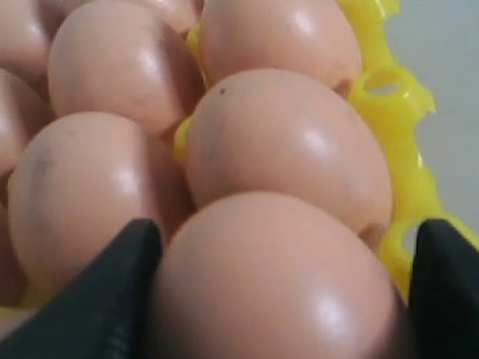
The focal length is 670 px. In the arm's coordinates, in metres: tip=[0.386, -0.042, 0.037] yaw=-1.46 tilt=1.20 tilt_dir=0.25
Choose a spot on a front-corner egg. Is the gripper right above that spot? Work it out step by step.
Front-corner egg: at (284, 324)
Spot straight below the gripper: (291, 267)
Gap right in the picture ≈ 0.007 m
Gap up in the picture ≈ -0.023 m
Picture right, in the arm's axes = (cos(yaw), sin(yaw)) = (cos(-1.46), sin(-1.46)) = (0.111, -0.994)
Picture up, in the arm's axes = (-sin(yaw), cos(yaw)) = (0.994, 0.111)
Move = gap right × picture right + gap up × picture up = 0.007 × (0.111, -0.994) + (-0.023) × (0.994, 0.111) = (-0.022, -0.010) m
Goal = tip + move = (0.386, -0.042) + (-0.022, -0.010) = (0.364, -0.052) m
Length of the move = √((-0.022)² + (-0.010)²) = 0.024 m
Lined up (within 0.02 m)? 0.024 ≥ 0.02, so no
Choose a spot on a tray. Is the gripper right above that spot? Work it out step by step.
Tray: at (384, 84)
Spot straight below the gripper: (291, 267)
Gap right in the picture ≈ 0.020 m
Gap up in the picture ≈ 0.050 m
Picture right, in the arm's axes = (cos(yaw), sin(yaw)) = (cos(-1.46), sin(-1.46)) = (0.111, -0.994)
Picture up, in the arm's axes = (-sin(yaw), cos(yaw)) = (0.994, 0.111)
Move = gap right × picture right + gap up × picture up = 0.020 × (0.111, -0.994) + 0.050 × (0.994, 0.111) = (0.052, -0.014) m
Goal = tip + move = (0.386, -0.042) + (0.052, -0.014) = (0.438, -0.056) m
Length of the move = √(0.052² + (-0.014)²) = 0.054 m
Lined up (within 0.02 m)? 0.054 ≥ 0.02, so no
